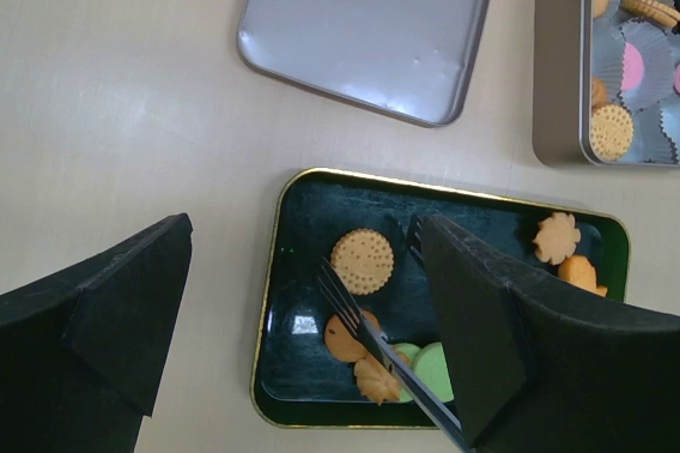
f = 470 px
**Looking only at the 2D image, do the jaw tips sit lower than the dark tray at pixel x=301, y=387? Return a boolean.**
false

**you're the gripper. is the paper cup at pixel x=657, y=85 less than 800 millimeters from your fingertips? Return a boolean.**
true

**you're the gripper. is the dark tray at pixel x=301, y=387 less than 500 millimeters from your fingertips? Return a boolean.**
true

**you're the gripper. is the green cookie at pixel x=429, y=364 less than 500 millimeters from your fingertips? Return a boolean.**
true

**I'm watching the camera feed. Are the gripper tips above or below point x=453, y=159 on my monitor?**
below

